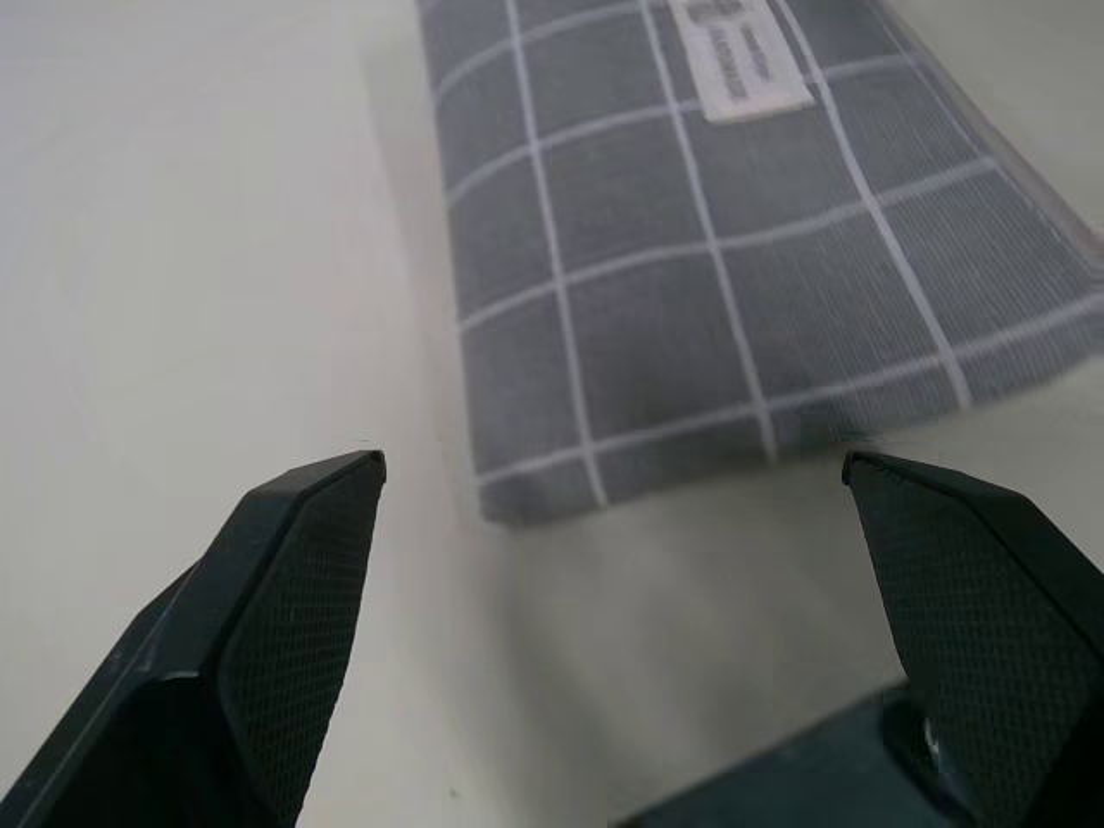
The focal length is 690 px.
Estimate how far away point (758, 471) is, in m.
0.129
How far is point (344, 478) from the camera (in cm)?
8.6
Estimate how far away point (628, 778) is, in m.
0.121
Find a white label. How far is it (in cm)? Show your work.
Pixel: (746, 69)
Edges: (690, 67), (784, 39)
Size in pixels = sqrt((784 - 690)**2 + (67 - 39)**2) = 98 px
Real size ~ 2.4 cm
Depth = focal length * real size / size in pixels = 690 * 2.4 / 98 = 16.9 cm
